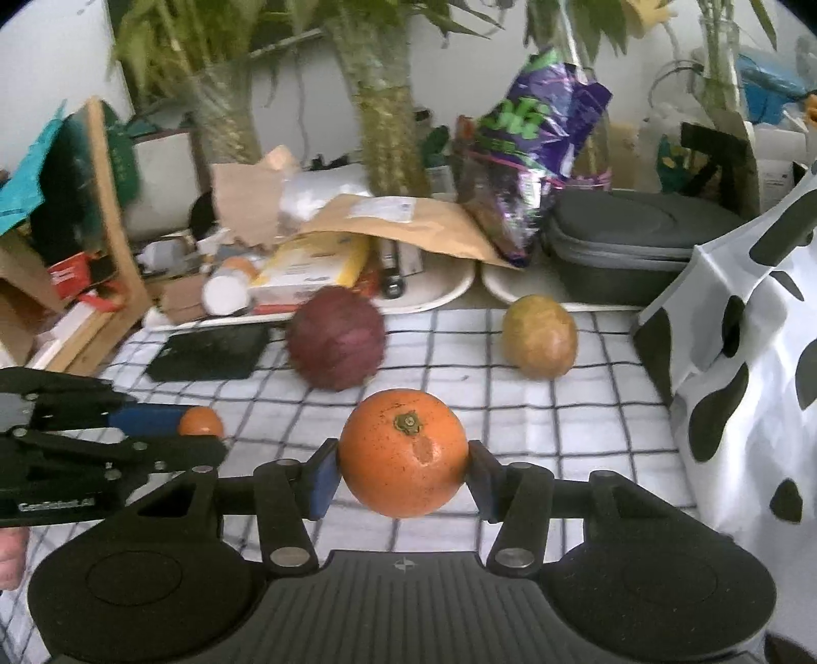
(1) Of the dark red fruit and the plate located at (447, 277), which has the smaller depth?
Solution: the dark red fruit
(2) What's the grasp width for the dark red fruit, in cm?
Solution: 7.1 centimetres
